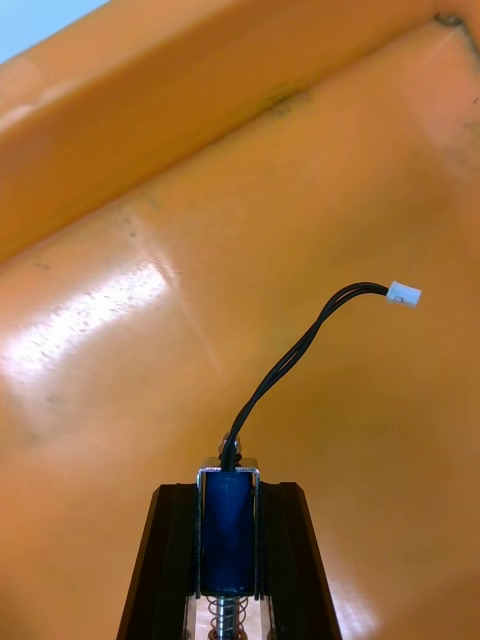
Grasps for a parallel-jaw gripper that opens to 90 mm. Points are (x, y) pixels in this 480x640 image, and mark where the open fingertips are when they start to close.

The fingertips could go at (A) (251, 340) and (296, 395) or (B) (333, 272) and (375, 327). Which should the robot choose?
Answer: A

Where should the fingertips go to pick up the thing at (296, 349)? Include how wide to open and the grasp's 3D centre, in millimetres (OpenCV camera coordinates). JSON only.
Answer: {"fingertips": [[255, 333], [307, 386]], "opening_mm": 29, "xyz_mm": [20, 19, 154]}

